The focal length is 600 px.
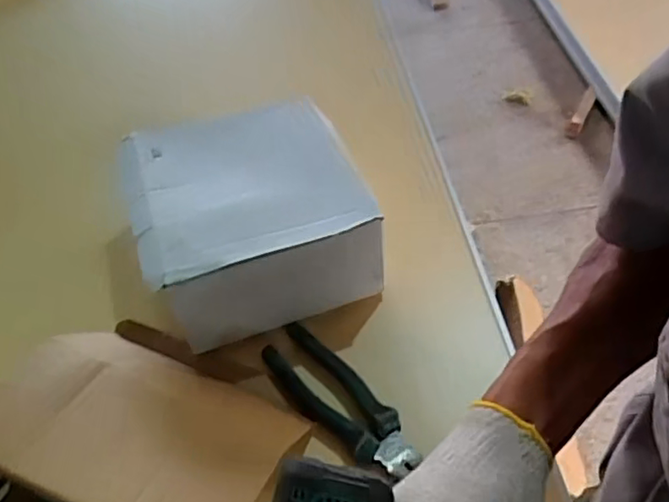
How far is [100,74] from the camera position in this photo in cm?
117.6

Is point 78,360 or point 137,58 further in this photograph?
point 137,58

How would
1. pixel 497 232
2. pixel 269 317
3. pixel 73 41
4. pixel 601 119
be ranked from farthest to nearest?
1. pixel 601 119
2. pixel 497 232
3. pixel 73 41
4. pixel 269 317

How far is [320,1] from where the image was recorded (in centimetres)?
106.1

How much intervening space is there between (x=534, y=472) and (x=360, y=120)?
3.789ft

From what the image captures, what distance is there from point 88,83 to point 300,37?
1.405 feet

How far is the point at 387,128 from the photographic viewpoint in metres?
1.45

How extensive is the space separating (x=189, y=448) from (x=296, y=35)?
0.91 meters

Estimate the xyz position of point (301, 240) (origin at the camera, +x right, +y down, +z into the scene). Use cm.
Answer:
(-2.8, -0.9, 51.0)

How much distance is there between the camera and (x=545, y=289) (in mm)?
1846

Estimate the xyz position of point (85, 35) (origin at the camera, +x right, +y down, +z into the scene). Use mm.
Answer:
(-460, -398, 1107)

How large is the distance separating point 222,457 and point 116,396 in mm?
95

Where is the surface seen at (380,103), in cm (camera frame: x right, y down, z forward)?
(10.5, -33.8, 137.0)

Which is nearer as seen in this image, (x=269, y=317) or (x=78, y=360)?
(x=78, y=360)

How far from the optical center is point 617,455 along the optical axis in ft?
1.29

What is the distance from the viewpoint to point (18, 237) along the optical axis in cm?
62.5

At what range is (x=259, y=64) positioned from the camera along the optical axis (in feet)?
3.96

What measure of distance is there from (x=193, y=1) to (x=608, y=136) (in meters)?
1.72

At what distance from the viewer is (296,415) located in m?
0.52

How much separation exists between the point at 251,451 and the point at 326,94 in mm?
990

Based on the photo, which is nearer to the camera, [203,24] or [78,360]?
[78,360]

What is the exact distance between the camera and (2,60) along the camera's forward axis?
42.77 inches

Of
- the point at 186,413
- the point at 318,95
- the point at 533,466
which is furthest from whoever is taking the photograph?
the point at 318,95
